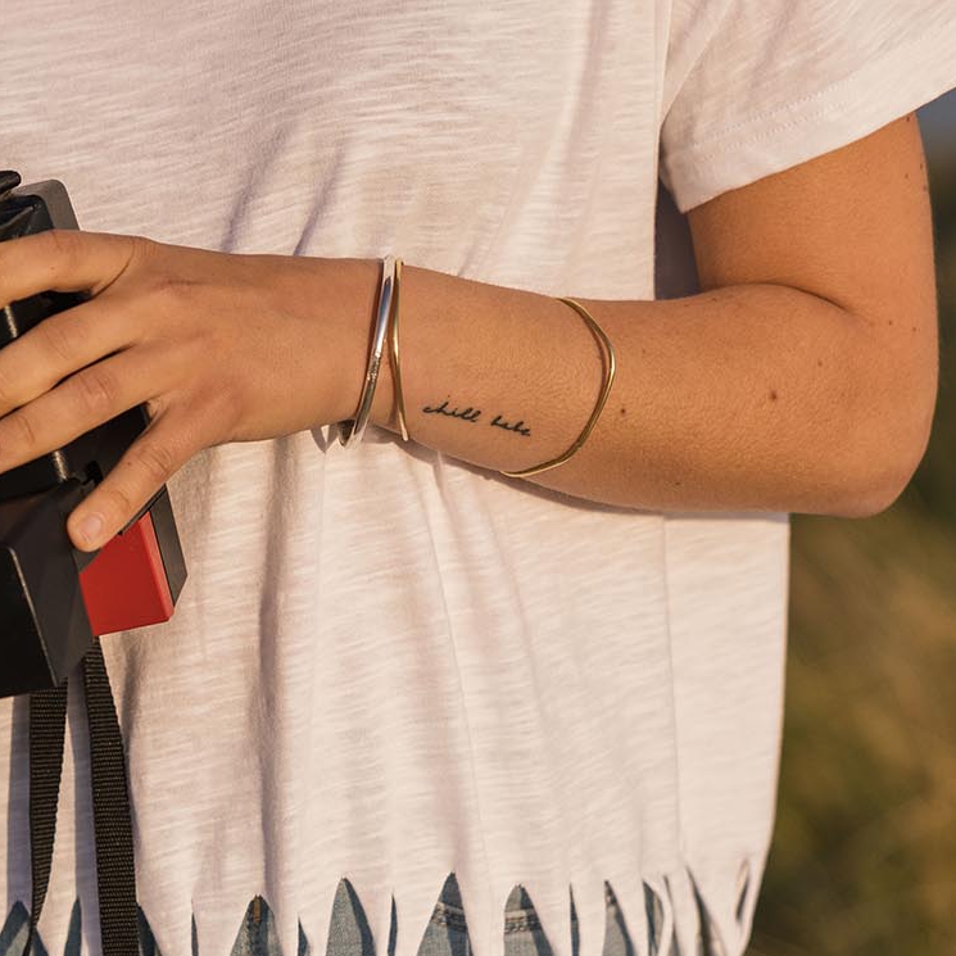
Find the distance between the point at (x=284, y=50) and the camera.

96.3 centimeters

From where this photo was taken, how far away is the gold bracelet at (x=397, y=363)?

90.8 centimeters

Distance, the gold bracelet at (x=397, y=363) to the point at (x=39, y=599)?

14.6 centimeters

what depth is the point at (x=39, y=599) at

85.7 centimeters

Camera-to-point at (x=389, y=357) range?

90.8 centimeters

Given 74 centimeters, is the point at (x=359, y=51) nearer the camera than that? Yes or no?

no

